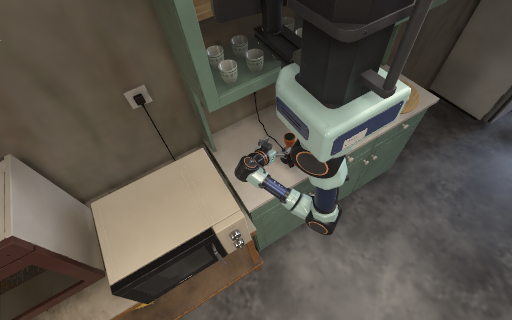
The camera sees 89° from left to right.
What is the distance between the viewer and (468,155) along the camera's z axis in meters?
2.142

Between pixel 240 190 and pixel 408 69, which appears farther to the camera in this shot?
pixel 408 69

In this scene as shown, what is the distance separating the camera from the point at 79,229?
1.057 meters

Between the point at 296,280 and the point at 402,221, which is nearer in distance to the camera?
the point at 296,280

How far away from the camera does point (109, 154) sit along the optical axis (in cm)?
117.8

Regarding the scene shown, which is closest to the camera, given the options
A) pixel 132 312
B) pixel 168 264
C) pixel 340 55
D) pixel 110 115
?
pixel 340 55

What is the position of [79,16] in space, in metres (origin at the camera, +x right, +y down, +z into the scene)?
(-0.526, -0.428, 0.781)

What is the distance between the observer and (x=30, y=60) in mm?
794

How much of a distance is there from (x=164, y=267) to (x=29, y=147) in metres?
0.686

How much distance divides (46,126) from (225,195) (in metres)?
0.698

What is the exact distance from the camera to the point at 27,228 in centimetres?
77.7

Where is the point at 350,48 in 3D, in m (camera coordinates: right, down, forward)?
(0.122, -0.144, 0.338)

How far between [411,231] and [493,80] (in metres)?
1.380

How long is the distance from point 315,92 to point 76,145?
3.431ft

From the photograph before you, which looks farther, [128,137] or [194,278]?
[194,278]

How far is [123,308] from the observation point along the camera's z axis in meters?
1.003

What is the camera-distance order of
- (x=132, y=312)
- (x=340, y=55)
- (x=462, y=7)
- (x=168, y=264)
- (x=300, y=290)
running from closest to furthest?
(x=340, y=55), (x=168, y=264), (x=132, y=312), (x=300, y=290), (x=462, y=7)

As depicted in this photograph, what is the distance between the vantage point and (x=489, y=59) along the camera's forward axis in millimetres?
2012

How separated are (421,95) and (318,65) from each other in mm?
1385

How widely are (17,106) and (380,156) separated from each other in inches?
70.08

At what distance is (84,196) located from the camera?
1272 mm

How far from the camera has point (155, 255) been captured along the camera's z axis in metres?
0.837

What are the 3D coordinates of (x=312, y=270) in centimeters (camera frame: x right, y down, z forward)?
(37.7, 73.7, 174.7)
